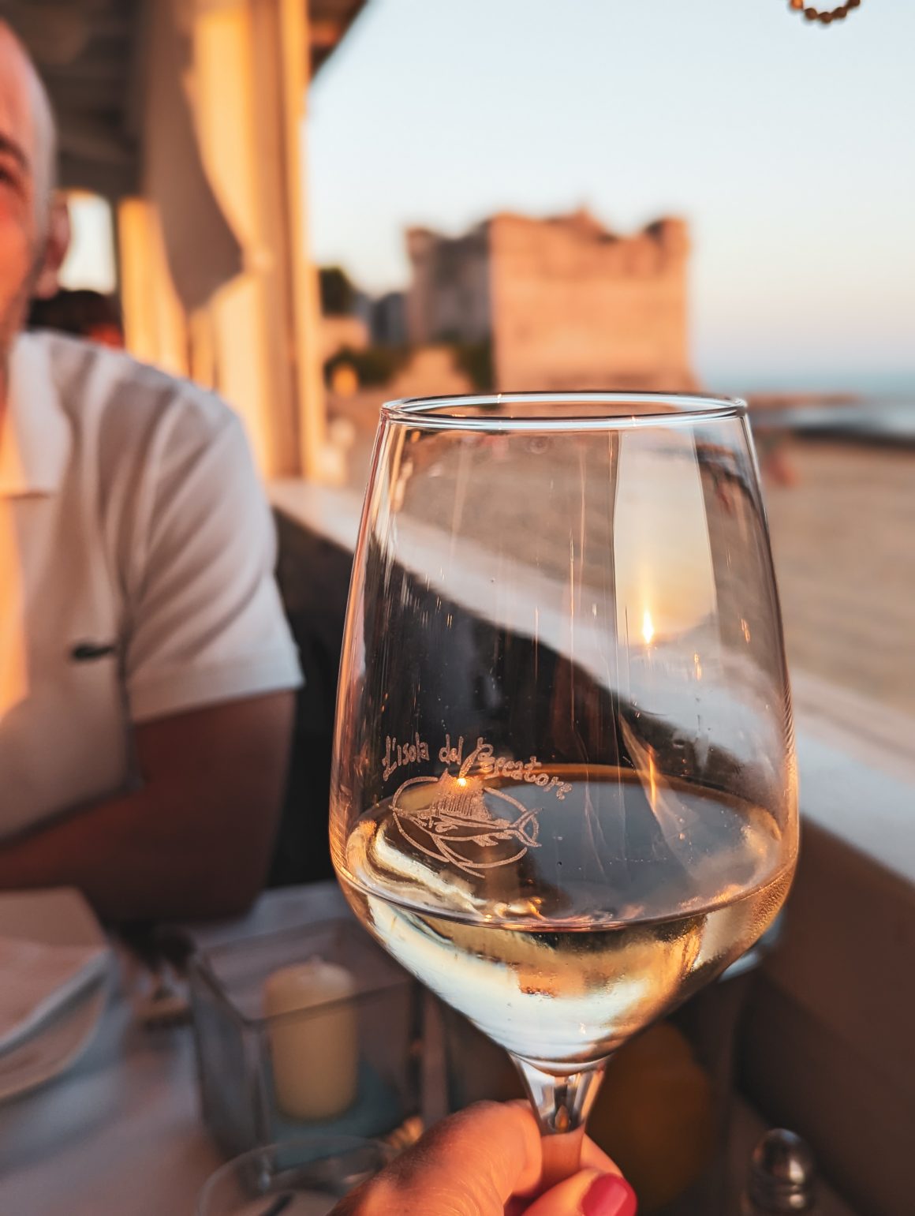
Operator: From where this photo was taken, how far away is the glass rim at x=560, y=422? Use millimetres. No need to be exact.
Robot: 281 millimeters
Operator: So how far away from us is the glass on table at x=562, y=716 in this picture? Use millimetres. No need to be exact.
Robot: 287 millimeters
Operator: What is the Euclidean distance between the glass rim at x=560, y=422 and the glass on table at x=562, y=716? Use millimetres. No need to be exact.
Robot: 53 millimeters
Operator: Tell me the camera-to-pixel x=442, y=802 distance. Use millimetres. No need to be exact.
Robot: 289 millimeters
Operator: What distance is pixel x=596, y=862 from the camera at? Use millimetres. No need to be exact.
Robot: 286 millimeters
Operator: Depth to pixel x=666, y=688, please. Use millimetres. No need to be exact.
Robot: 287 millimeters
